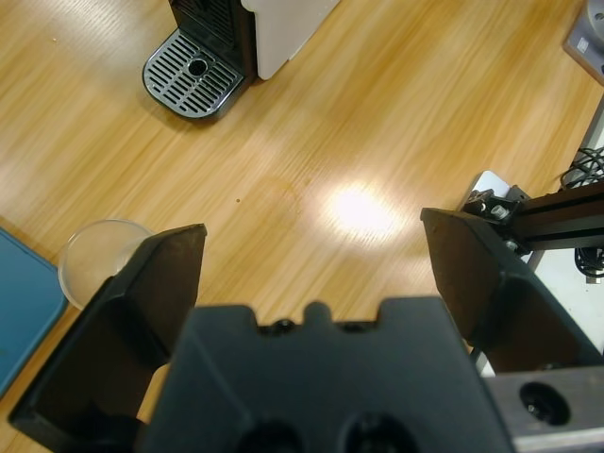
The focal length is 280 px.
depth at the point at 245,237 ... 303 mm.
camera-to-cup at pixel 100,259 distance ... 209 mm.
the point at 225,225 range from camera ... 301 mm.
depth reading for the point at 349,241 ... 321 mm.
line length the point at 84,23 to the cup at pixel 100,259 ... 277 mm.
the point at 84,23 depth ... 291 mm.
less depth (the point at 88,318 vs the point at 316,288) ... The point at 88,318.
